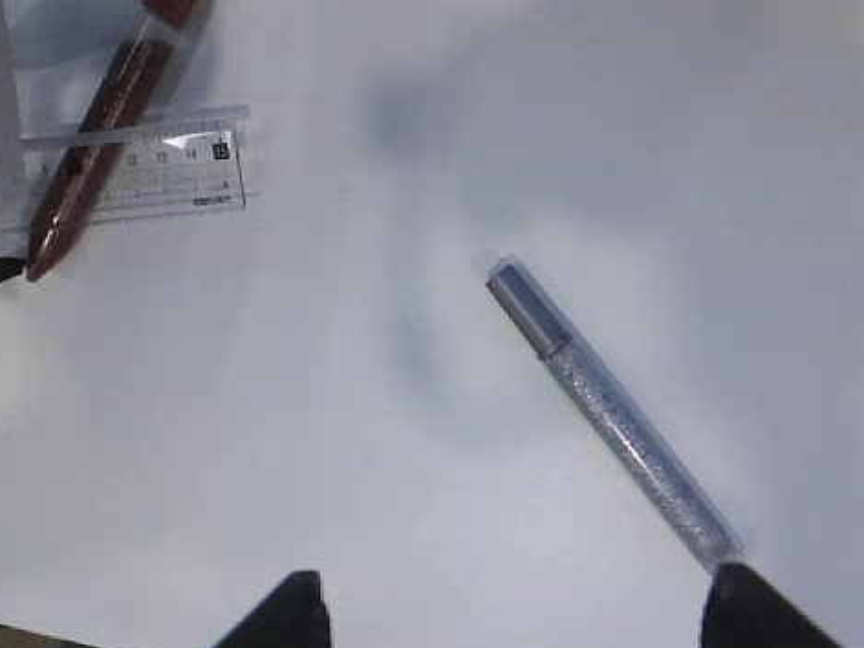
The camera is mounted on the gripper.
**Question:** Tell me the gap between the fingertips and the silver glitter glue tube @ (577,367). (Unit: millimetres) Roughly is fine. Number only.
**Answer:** 184

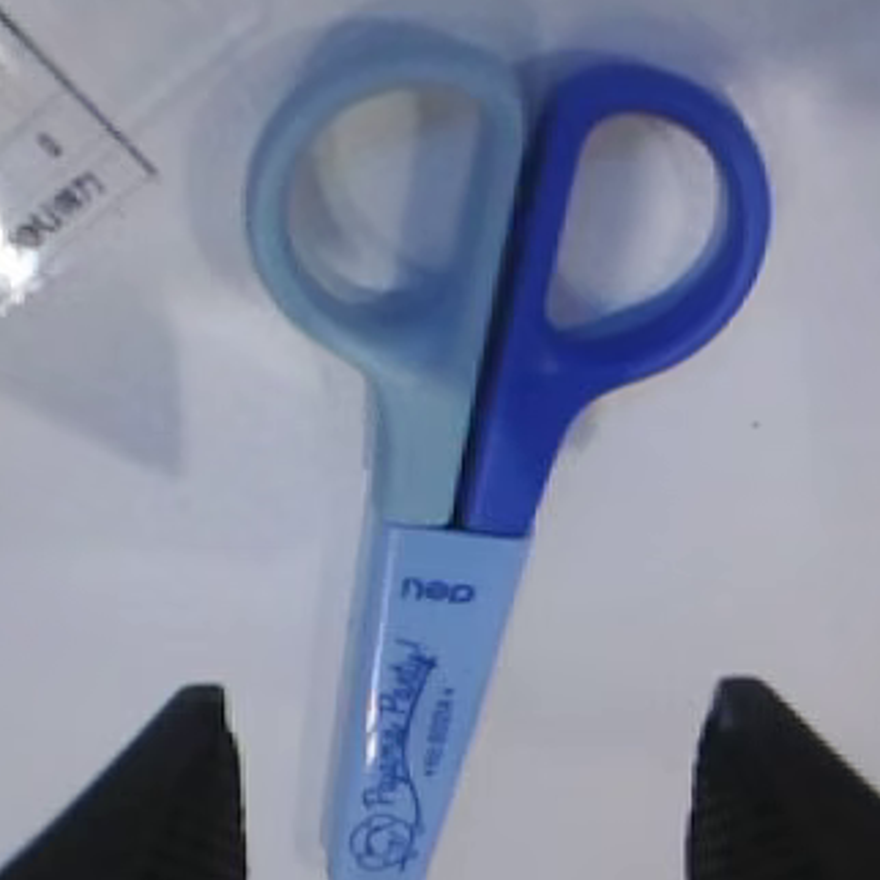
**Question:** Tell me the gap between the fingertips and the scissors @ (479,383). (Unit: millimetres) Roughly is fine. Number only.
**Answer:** 41

